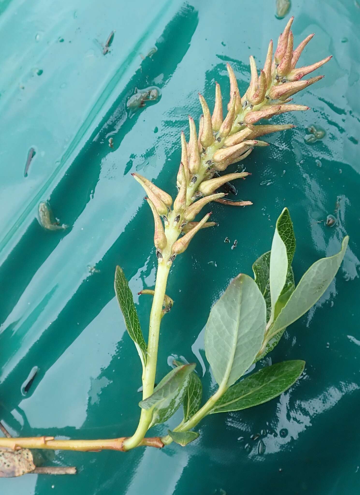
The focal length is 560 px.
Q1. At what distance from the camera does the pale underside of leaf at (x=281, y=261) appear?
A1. 7.9 cm

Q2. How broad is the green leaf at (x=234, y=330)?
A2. 0.8 cm

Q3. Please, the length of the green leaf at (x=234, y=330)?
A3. 1.6 cm

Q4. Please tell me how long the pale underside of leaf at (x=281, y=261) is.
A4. 1.6 cm

